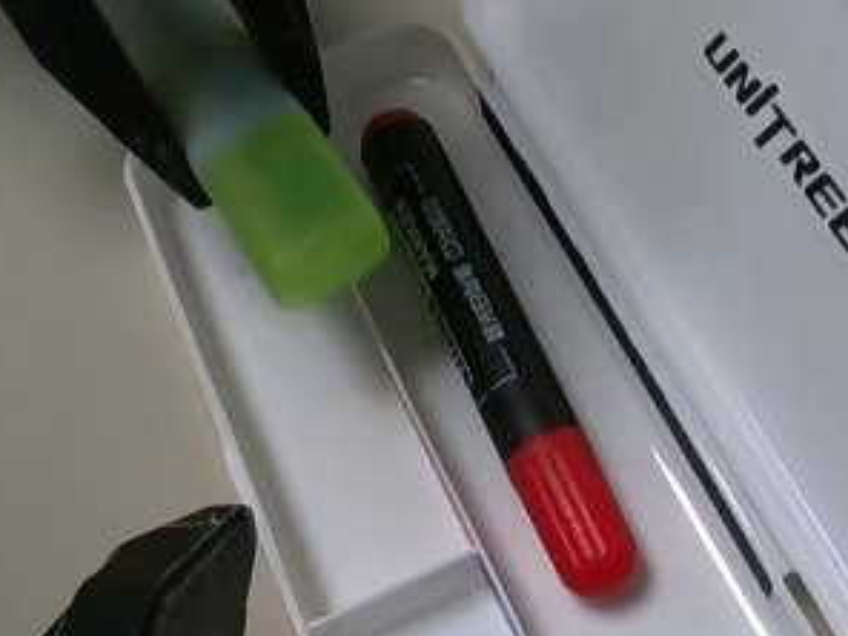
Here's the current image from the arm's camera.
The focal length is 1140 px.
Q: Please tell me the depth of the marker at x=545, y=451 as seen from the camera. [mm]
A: 223
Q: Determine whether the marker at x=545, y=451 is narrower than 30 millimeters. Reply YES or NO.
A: YES.
